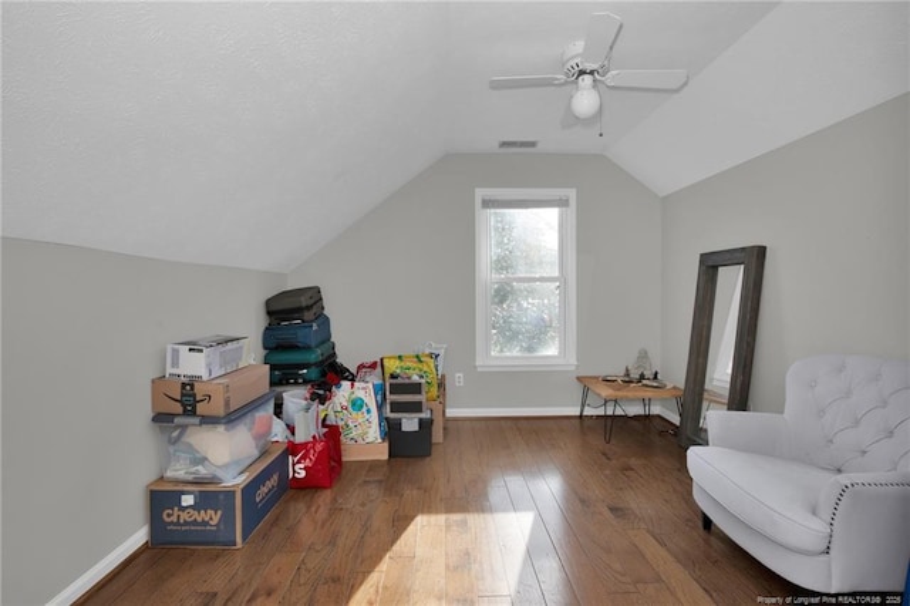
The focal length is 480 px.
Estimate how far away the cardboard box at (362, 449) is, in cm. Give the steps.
Opposite edges: (341, 451), (389, 451)
True size ≈ 33.9 cm
Size in the image = 389 - 341 = 48 px
Depth = focal length * true size / size in the image = 480 * 33.9 / 48 = 339.0 cm
